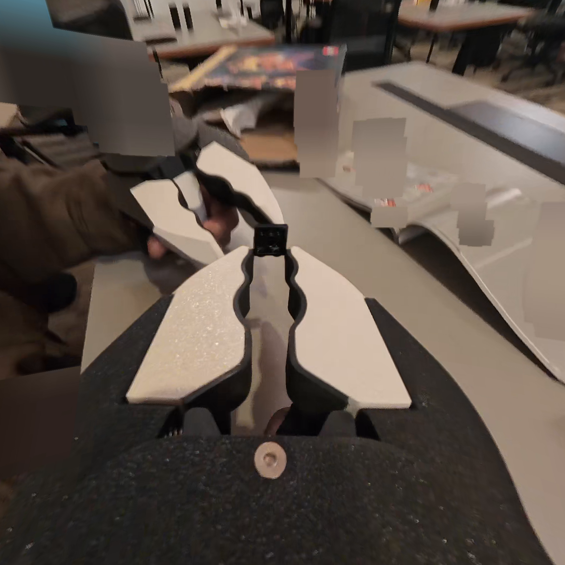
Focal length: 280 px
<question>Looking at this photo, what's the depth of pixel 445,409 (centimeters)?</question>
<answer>About 6.6cm</answer>
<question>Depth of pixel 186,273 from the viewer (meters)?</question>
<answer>About 0.280m</answer>
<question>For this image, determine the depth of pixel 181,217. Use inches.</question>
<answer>About 6.5in</answer>
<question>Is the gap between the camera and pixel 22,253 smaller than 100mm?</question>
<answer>No</answer>
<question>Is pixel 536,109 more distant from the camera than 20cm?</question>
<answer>Yes</answer>
